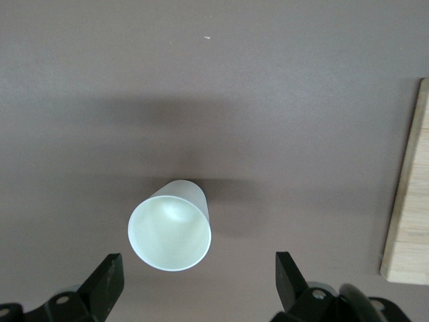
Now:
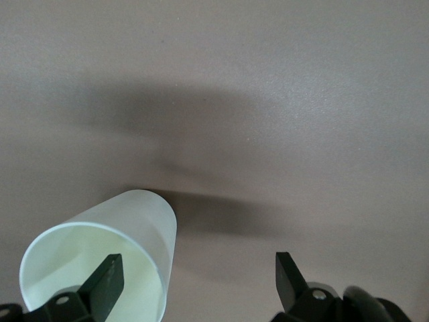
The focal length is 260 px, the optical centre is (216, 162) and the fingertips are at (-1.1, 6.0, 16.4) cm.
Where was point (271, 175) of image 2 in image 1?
[265, 160]
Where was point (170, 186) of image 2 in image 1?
[199, 175]
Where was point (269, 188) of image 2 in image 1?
[264, 169]
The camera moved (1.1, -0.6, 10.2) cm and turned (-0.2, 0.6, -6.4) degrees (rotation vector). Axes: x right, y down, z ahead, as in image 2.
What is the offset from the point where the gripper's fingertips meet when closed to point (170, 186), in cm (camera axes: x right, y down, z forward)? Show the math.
Match in image 1: (199, 175)
Lens distortion: small
With the camera's turn undone = (199, 175) rotated by (0.2, -0.6, 6.4) degrees = (195, 172)
Shift in x = 195 − 170 = 25 px
Pixels from centre = 195 − 216 = -21 px
Depth = (focal length × move right − pixels from centre × move ahead) ÷ shift = (260 × 1.1 − (-21) × 10.2) ÷ 25 = (286 − (-214.2)) ÷ 25 = 500.2 ÷ 25 = 20.0 cm
Right of the camera = (x − centre x) × depth ÷ focal length = (170 − 216) × 20.0 ÷ 260 = -3.5 cm
Down from the camera = (y − centre y) × depth ÷ focal length = (186 − 162) × 20.0 ÷ 260 = 1.8 cm
From the fingertips = (right, down, depth) − fingertips = (-3.5, 1.8, 20.0) − (-1.1, 6.0, 16.4) = (-2.4, -4.2, 3.6) cm
Between the fingers? no
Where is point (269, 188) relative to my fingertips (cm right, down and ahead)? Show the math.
Match in image 1: (264, 169)
Lens distortion: small, but the shift is too small to rely on once the turn is undone
Depth ≈ 19.8 cm
Right of the camera = (x − centre x) × depth ÷ focal length = (269 − 216) × 19.8 ÷ 260 = 4.0 cm
Down from the camera = (y − centre y) × depth ÷ focal length = (188 − 162) × 19.8 ÷ 260 = 2.0 cm
From the fingertips = (right, down, depth) − fingertips = (4.0, 2.0, 19.8) − (-1.1, 6.0, 16.4) = (5.1, -4.0, 3.4) cm
Between the fingers? no
